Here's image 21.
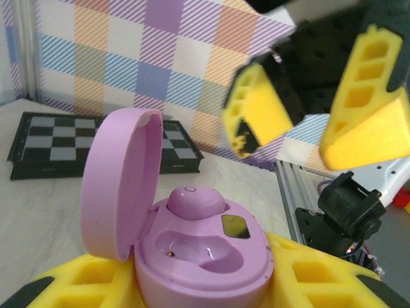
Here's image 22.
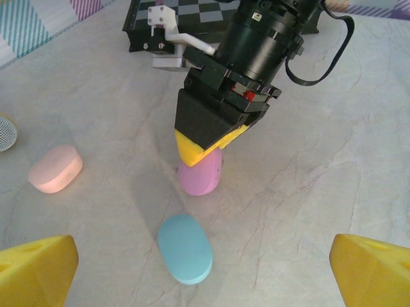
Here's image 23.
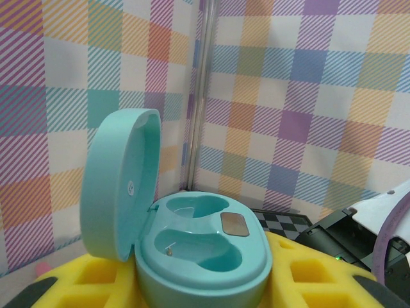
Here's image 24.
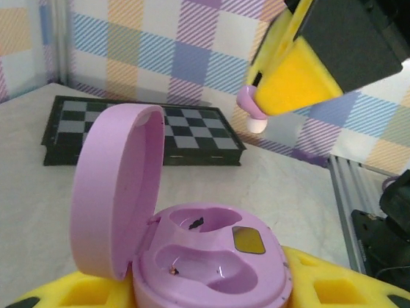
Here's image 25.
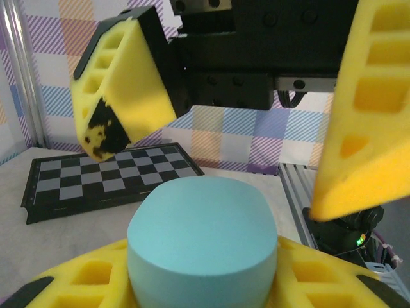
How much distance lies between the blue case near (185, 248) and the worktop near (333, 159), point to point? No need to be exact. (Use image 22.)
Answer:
19 centimeters.
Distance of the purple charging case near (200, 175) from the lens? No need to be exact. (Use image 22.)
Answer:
25 centimeters.
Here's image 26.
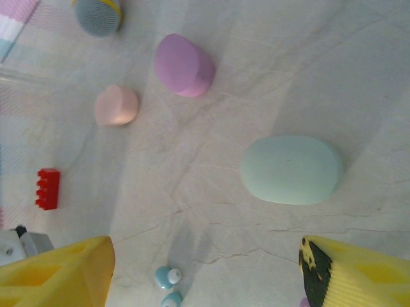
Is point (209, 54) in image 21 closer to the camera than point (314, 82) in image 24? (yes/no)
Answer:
No.
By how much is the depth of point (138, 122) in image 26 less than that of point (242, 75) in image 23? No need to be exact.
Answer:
54 centimeters.
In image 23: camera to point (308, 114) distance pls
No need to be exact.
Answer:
74 centimeters.
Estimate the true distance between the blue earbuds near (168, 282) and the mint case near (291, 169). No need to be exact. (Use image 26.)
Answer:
16 centimeters.
